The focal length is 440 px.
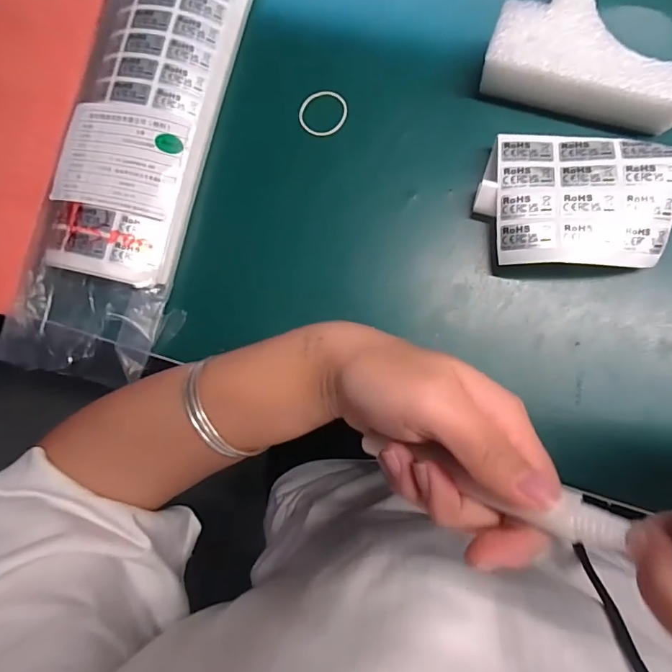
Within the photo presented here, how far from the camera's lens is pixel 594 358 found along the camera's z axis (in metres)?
0.273

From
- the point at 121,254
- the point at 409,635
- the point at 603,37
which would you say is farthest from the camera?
the point at 121,254

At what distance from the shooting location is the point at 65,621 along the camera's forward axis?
0.195 meters

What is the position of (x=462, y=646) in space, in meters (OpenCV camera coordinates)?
(0.059, 0.142, 0.205)

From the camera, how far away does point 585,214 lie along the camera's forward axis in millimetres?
250

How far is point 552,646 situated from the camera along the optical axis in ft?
0.645

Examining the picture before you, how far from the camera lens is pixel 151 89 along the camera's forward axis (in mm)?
312

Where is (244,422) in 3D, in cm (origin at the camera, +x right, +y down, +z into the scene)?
(-4.6, 4.3, 22.8)

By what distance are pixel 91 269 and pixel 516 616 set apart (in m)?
0.327

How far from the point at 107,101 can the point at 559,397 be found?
1.237 ft

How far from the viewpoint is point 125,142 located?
12.16 inches

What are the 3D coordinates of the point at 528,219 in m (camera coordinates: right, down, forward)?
(0.119, -0.072, 0.259)

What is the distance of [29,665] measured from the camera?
17.8 cm

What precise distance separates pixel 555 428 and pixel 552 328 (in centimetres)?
6.4

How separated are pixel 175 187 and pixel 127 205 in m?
0.035

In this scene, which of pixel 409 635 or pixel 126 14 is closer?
pixel 409 635

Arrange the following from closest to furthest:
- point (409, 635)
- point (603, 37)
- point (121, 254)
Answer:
point (409, 635), point (603, 37), point (121, 254)

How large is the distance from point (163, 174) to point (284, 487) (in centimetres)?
33.0

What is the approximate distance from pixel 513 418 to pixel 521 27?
0.245m

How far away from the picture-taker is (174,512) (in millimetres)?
289

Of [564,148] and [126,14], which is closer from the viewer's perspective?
[564,148]

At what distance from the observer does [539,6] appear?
256mm
